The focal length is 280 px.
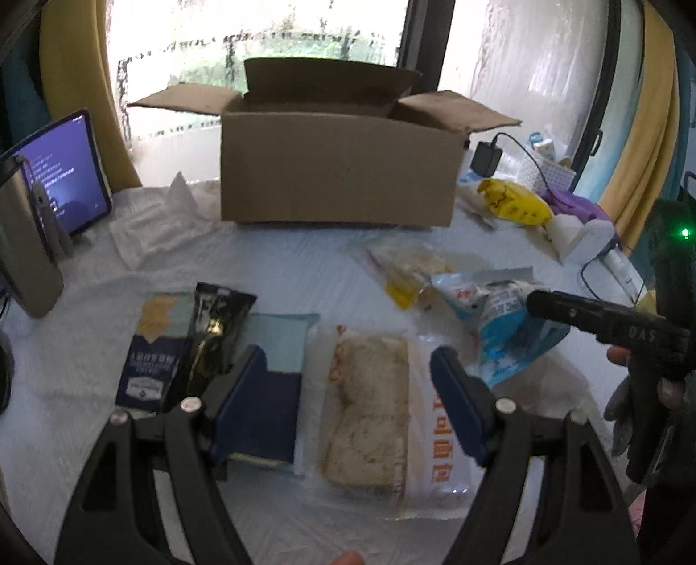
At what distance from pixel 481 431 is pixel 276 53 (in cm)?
192.8

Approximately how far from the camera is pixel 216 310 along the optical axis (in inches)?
6.74

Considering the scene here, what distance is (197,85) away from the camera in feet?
0.972

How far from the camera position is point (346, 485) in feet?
0.398

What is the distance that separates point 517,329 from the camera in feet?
0.558

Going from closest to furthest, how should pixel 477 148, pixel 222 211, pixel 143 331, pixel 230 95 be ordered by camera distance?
pixel 143 331 → pixel 222 211 → pixel 230 95 → pixel 477 148

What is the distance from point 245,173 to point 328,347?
0.574ft

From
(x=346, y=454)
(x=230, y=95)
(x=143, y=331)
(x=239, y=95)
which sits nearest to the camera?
(x=346, y=454)

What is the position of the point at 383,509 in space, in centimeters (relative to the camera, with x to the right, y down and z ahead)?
(2.2, 13.8, 12.2)

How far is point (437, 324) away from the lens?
234mm

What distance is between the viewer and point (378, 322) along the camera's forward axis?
0.228 m

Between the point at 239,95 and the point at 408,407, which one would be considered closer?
the point at 408,407

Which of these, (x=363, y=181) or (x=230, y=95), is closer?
(x=363, y=181)

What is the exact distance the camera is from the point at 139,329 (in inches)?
6.42

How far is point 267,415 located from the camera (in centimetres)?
14.5

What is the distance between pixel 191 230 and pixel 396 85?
0.381 m

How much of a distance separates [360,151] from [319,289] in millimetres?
140

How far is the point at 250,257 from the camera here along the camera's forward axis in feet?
0.855

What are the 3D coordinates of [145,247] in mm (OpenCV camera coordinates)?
(-223, -38, 239)

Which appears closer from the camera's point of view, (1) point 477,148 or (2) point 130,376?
(2) point 130,376

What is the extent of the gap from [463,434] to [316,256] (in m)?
0.226

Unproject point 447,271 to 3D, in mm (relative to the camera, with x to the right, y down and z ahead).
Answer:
(96, -11, 251)

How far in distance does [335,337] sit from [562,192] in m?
0.514
